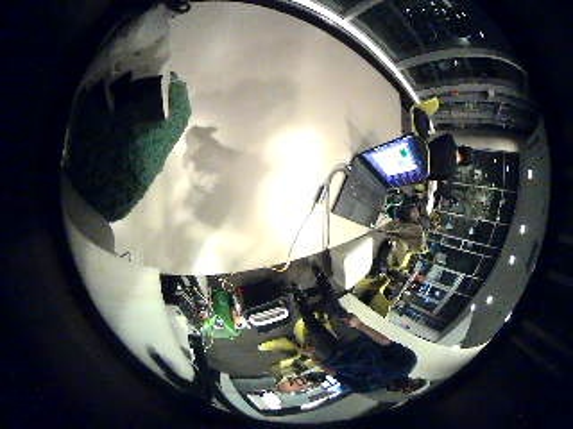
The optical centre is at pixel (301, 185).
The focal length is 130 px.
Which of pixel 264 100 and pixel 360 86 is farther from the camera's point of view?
pixel 360 86

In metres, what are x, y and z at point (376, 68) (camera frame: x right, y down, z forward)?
(1.334, -2.055, 1.797)

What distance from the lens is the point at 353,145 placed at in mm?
521

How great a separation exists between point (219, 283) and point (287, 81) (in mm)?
1503

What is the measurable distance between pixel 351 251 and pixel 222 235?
1282 millimetres

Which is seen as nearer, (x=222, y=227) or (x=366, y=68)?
(x=222, y=227)

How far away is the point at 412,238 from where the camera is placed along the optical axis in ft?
3.489

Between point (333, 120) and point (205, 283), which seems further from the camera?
point (205, 283)

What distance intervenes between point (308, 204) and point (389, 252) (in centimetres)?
253.8

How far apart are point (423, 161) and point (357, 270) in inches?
55.35

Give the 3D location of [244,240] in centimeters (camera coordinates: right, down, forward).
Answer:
(-16.9, 17.0, 33.9)

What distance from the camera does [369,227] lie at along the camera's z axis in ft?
2.135

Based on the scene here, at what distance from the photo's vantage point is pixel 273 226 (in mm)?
381

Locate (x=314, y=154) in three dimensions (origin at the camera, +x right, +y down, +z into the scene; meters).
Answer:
(0.032, -0.083, 0.428)

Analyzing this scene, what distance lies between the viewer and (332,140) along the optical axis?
0.460m

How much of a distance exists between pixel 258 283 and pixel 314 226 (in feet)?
3.702

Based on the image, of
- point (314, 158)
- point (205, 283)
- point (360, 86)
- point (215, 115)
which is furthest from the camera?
point (205, 283)

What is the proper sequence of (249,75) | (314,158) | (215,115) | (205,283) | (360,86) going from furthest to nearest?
1. (205,283)
2. (360,86)
3. (314,158)
4. (249,75)
5. (215,115)

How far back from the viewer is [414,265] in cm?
258.3

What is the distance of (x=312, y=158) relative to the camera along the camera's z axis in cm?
42.7

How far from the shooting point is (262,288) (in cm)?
96.5

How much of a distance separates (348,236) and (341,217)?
12.9cm

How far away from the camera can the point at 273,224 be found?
1.248ft
